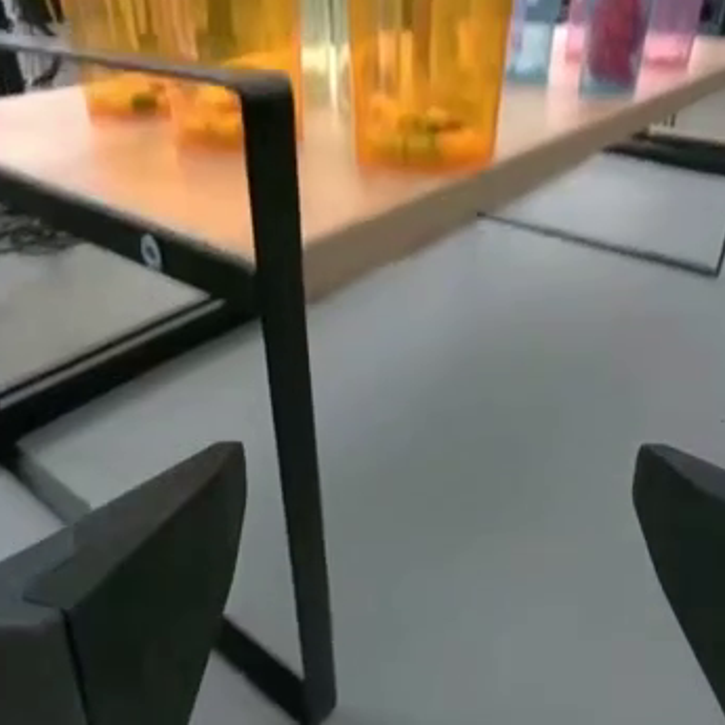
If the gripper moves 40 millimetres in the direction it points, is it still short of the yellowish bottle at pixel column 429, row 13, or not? Yes
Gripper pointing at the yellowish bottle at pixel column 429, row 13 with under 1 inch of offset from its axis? No
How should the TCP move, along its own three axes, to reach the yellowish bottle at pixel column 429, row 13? 2 millimetres right, 78 millimetres up, 95 millimetres forward
